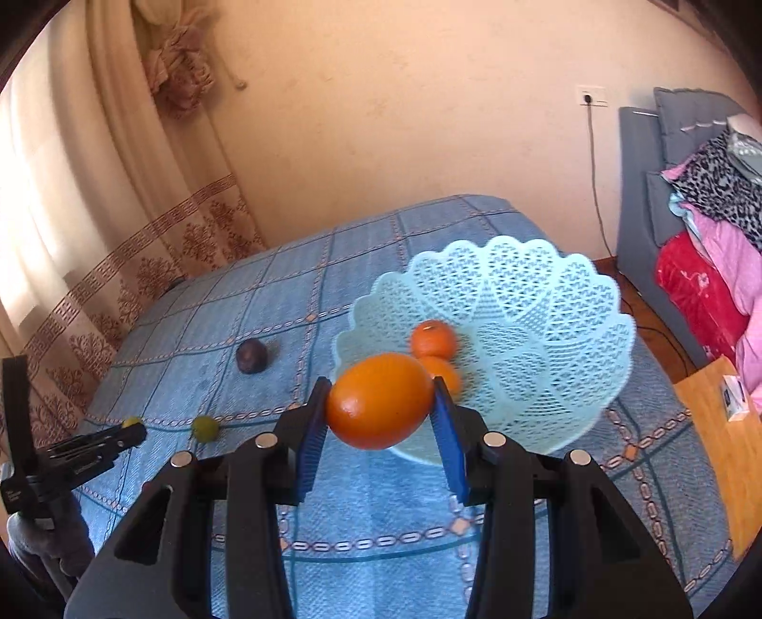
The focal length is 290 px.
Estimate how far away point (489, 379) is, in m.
0.21
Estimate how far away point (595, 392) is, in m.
0.14
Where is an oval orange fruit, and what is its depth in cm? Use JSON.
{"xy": [382, 398], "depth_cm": 9.9}
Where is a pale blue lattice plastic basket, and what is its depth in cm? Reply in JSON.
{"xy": [546, 340], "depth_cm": 21.7}
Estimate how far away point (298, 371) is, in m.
0.29
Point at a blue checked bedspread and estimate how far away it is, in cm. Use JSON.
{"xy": [379, 542], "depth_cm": 14.5}
